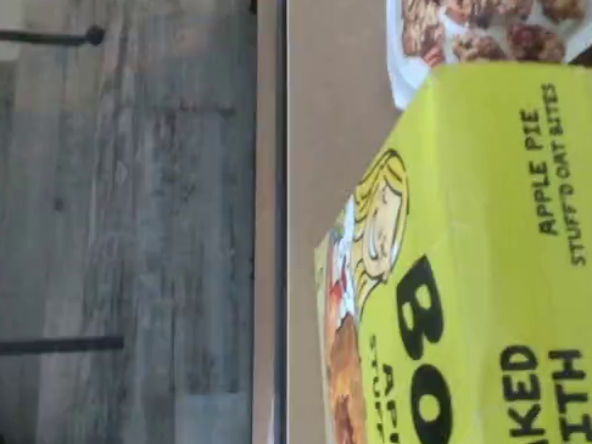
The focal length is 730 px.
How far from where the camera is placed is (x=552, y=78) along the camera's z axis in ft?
0.52

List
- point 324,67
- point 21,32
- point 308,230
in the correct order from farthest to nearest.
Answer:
point 21,32 > point 324,67 > point 308,230

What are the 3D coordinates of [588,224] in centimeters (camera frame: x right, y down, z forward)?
(6.0, 0.0, 14.8)

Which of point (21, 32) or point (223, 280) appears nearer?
point (223, 280)

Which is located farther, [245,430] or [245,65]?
[245,65]

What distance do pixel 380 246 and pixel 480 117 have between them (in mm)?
50

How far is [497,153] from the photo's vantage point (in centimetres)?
15.3

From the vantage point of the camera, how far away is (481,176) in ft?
0.49

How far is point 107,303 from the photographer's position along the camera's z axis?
40.00 inches

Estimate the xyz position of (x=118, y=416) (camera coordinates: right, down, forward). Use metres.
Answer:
(-0.230, 0.254, 0.968)

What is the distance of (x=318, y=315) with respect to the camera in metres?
0.28

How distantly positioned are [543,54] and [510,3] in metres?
0.02

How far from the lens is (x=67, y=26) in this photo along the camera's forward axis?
1.15 metres

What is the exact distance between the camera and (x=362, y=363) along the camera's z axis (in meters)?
0.21

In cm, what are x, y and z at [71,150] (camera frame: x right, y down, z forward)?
(-32.3, -10.3, 108.5)

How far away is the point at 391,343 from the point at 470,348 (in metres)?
0.04

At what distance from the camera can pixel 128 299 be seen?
102.0 centimetres

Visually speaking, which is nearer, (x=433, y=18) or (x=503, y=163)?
(x=503, y=163)

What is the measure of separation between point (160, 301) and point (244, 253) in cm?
13.4

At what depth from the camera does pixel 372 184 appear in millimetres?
208

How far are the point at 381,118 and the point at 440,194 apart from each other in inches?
7.00

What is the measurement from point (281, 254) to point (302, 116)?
2.44 inches

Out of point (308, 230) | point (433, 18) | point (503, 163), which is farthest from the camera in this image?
point (308, 230)
